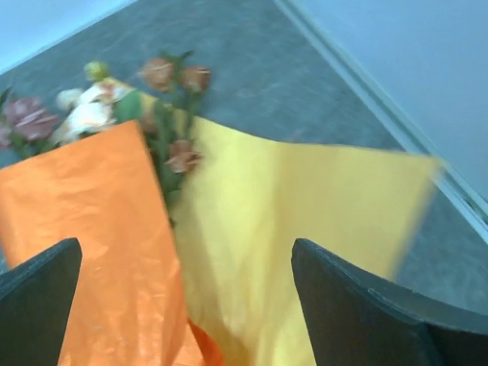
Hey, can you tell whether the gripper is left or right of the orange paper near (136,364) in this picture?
Right
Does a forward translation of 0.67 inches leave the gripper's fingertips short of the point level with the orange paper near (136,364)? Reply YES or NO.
YES
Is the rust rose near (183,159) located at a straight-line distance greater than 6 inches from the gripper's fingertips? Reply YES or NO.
YES
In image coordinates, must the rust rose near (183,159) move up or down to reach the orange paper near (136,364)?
Down
